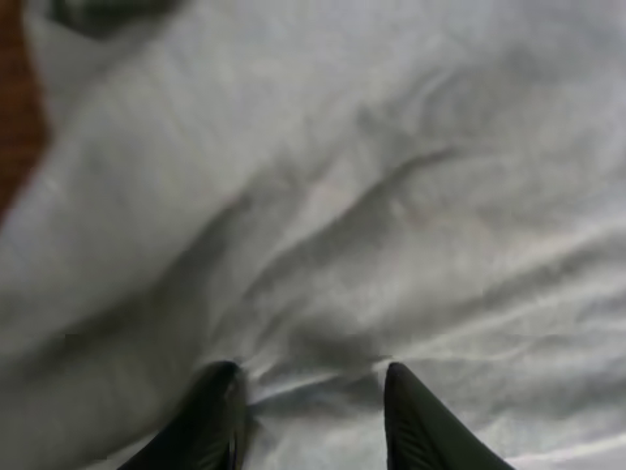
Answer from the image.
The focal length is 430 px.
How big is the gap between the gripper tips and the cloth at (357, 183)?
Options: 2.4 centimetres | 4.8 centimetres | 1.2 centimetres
4.8 centimetres
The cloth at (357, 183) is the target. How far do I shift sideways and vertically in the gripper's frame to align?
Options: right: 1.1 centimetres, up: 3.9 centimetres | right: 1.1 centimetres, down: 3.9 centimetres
right: 1.1 centimetres, up: 3.9 centimetres
